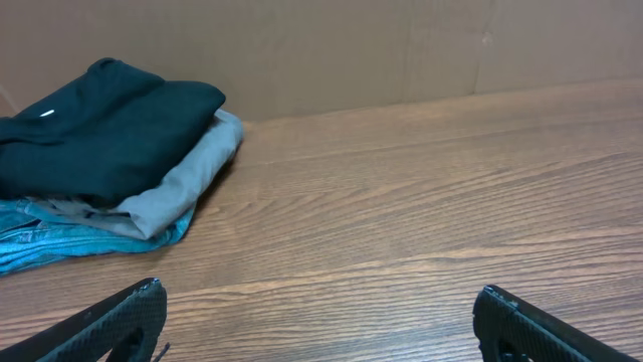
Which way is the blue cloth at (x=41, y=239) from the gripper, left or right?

Confirmed: left.

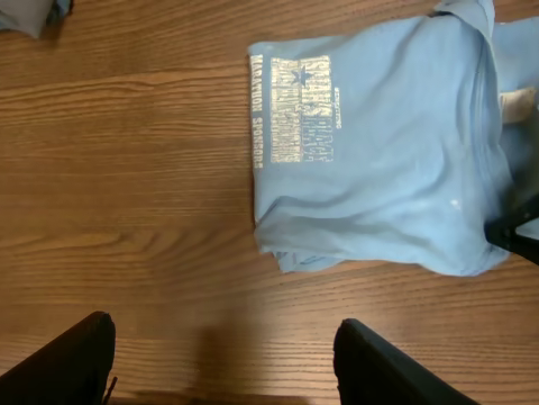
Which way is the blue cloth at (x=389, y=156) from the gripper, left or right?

Confirmed: right.

